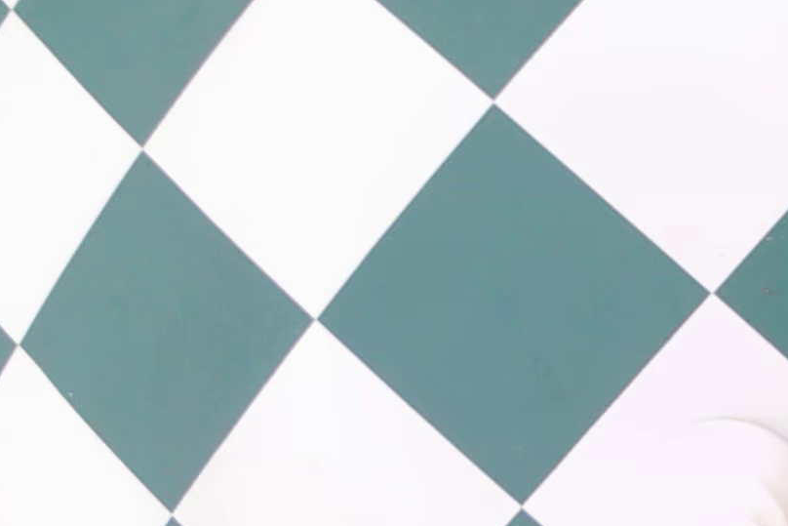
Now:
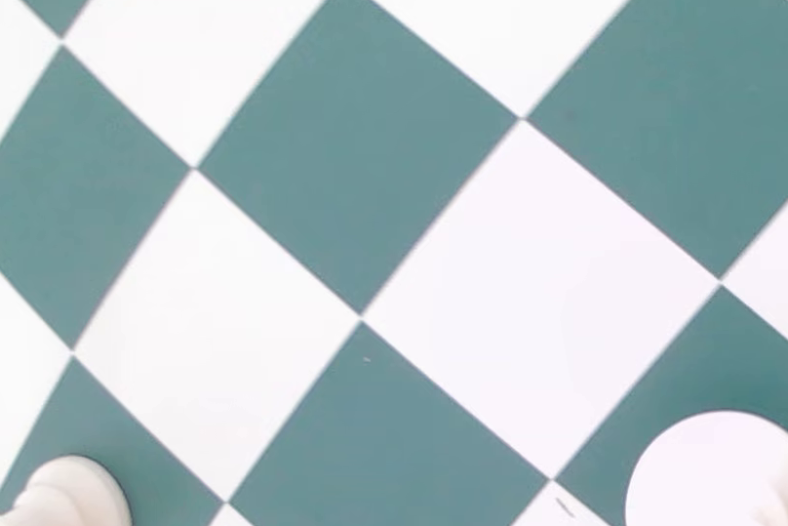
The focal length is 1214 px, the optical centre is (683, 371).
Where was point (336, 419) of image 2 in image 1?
out of view
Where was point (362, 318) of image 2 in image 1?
[522, 506]
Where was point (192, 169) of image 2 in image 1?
[313, 319]
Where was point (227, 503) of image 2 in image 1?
out of view
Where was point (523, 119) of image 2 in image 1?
[713, 294]
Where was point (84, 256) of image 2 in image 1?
[180, 407]
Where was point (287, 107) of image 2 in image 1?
[429, 259]
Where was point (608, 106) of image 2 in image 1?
out of view
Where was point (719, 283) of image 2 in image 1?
out of view
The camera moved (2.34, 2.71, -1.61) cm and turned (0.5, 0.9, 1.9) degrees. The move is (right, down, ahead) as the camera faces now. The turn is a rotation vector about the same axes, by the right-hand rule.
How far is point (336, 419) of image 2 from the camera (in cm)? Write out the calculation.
Match in image 1: out of view, so can't triangulate
Depth by eye ≈ 17.0 cm
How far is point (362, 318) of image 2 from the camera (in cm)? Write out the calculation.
Match in image 1: (522, 506)
Lens distortion: too large to triangulate
Depth by eye ≈ 16.8 cm
